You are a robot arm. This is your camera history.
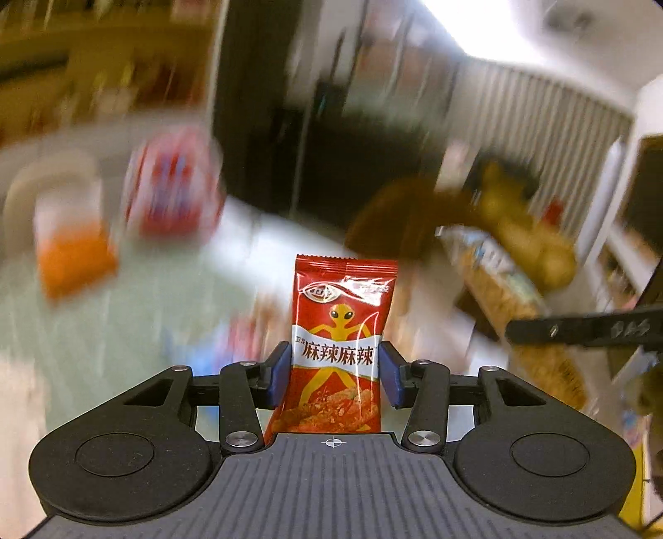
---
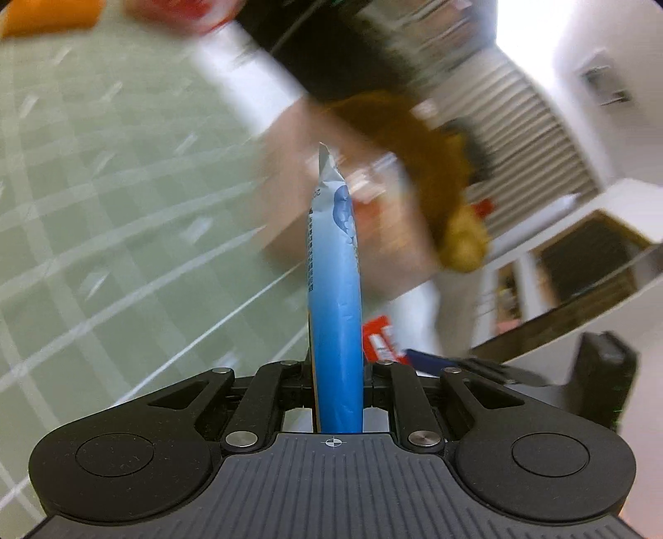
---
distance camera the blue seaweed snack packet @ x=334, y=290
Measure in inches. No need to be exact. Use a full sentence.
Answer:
The blue seaweed snack packet @ x=334, y=290 is at a depth of 4 inches.
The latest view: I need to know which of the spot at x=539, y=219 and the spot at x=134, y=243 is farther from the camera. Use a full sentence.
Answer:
Looking at the spot at x=539, y=219 and the spot at x=134, y=243, the one further back is the spot at x=539, y=219.
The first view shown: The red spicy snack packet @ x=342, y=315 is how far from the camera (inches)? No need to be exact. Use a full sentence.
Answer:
From the lens, the red spicy snack packet @ x=342, y=315 is about 6 inches away.
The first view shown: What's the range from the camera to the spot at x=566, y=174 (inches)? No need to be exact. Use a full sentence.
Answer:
The distance between the lens and the spot at x=566, y=174 is 131 inches.
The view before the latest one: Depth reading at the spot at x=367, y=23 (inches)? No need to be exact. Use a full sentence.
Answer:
The depth of the spot at x=367, y=23 is 84 inches.
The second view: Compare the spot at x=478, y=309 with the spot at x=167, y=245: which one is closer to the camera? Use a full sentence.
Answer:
Comparing how far the spot at x=478, y=309 and the spot at x=167, y=245 are from the camera, the nearer is the spot at x=167, y=245.
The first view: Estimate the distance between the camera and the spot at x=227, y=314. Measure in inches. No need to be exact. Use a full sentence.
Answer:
Measured from the camera, the spot at x=227, y=314 is 18 inches away.
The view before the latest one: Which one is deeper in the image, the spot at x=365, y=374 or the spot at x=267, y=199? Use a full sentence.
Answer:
Comparing the spot at x=267, y=199 with the spot at x=365, y=374, the object at greater depth is the spot at x=267, y=199.
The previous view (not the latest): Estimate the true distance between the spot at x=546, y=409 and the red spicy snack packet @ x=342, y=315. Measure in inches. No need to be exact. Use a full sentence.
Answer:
The real-world distance between the spot at x=546, y=409 and the red spicy snack packet @ x=342, y=315 is approximately 4 inches.
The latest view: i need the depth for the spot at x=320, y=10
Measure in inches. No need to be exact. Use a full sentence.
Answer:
From where the picture was taken, the spot at x=320, y=10 is about 65 inches away.
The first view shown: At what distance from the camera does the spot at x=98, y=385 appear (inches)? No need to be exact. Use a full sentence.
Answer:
The picture puts the spot at x=98, y=385 at a depth of 11 inches.
